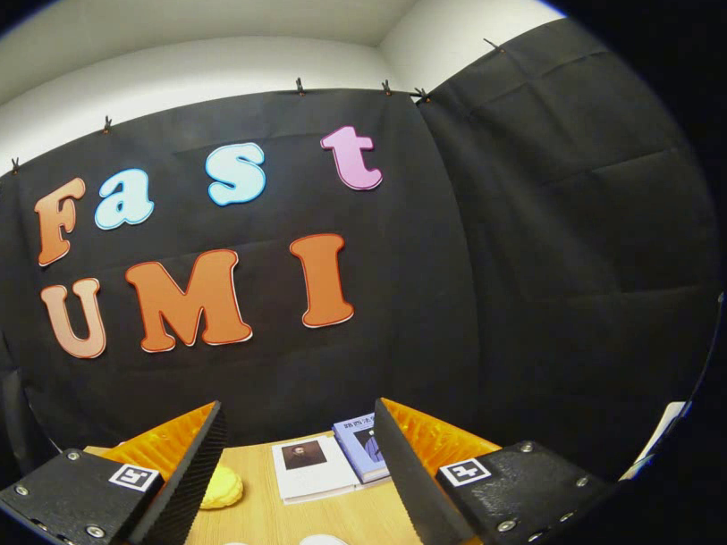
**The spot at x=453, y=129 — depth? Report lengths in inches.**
38.4

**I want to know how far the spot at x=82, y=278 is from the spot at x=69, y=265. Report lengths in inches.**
3.3

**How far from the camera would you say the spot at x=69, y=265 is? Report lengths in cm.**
58.1

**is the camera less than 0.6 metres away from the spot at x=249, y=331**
Nope.

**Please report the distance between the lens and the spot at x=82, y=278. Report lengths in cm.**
59.7

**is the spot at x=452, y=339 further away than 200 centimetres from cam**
Nope.

